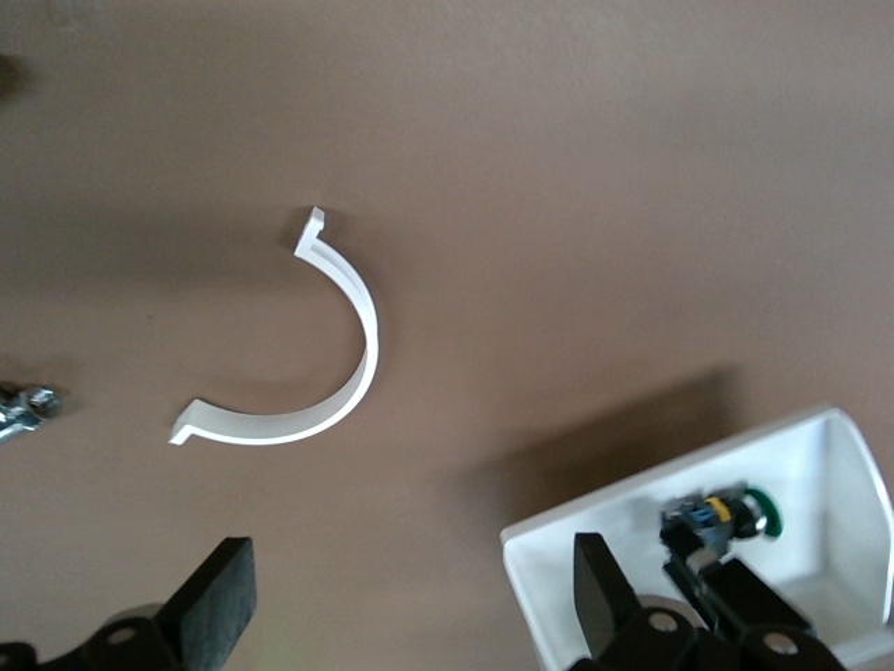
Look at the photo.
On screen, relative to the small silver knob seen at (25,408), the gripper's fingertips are lower.
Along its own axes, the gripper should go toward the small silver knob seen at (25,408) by 0.27 m left and 0.00 m up.
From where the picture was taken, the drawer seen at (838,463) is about 0.41 m away.
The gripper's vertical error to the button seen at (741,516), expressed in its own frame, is 0.10 m down.
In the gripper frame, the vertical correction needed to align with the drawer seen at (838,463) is 0.05 m down.
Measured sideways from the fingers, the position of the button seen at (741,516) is 0.24 m right.
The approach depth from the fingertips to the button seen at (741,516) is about 0.25 m.
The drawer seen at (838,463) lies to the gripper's right.
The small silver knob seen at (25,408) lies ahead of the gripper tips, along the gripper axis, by 0.19 m.
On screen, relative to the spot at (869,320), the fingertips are lower.
